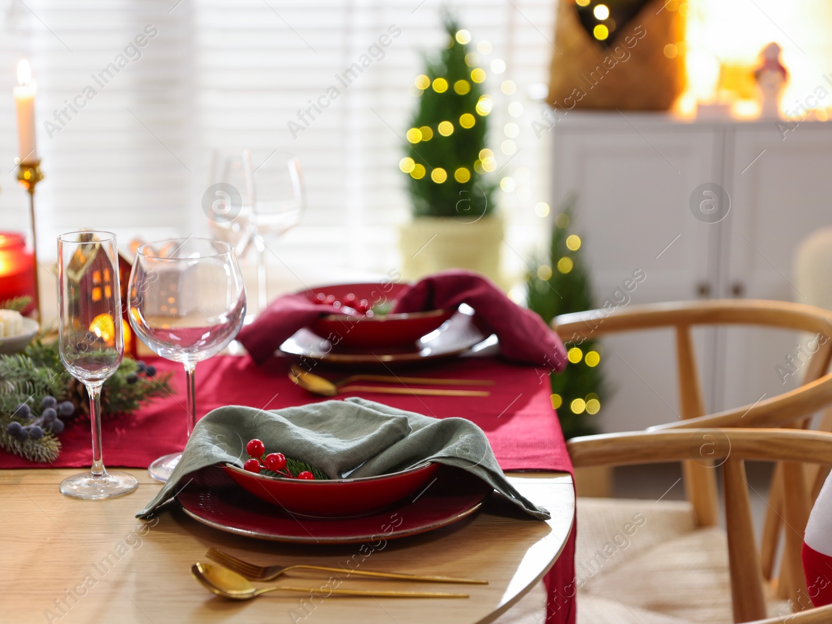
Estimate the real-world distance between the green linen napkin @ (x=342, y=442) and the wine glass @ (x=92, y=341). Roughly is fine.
0.2 m

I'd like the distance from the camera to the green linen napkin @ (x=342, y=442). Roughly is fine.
1.2 m

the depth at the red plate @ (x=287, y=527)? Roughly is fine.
1.2 m

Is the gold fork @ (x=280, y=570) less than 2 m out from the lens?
yes

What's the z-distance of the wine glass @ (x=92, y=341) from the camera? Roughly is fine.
1.2 m

